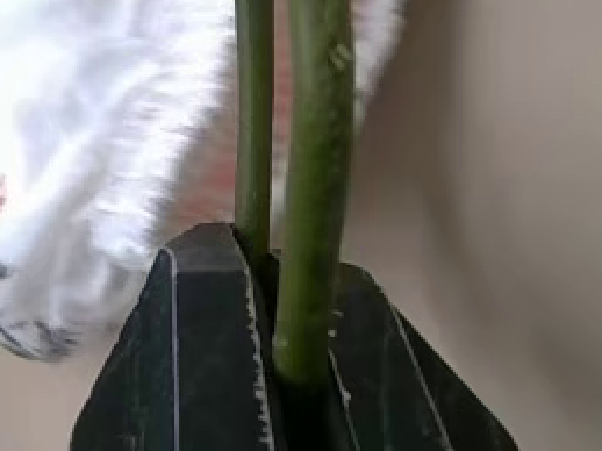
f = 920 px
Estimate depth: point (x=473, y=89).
roughly 11.2 cm
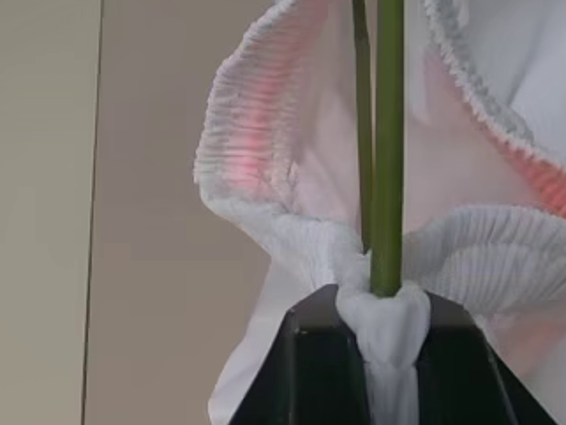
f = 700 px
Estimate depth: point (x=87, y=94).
roughly 45.3 cm
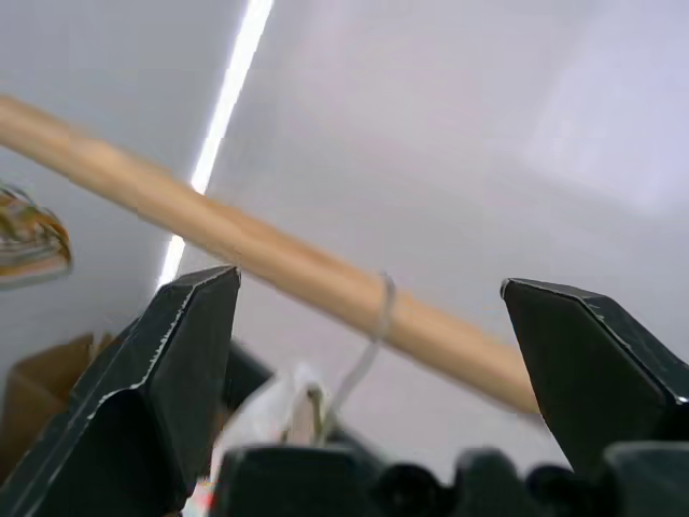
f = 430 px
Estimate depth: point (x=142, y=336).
roughly 6.6 cm
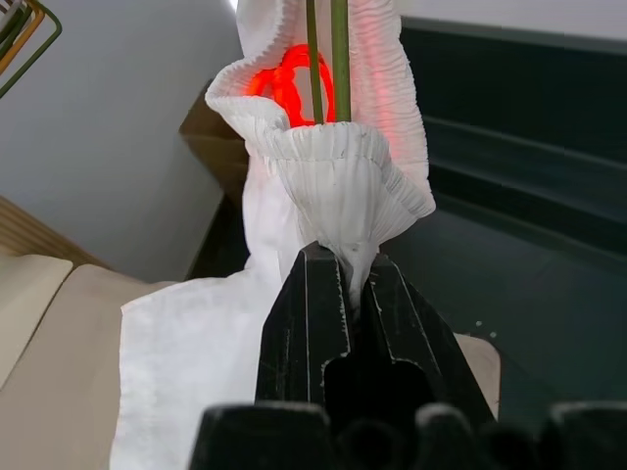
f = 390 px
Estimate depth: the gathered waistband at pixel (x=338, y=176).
roughly 7.4 cm
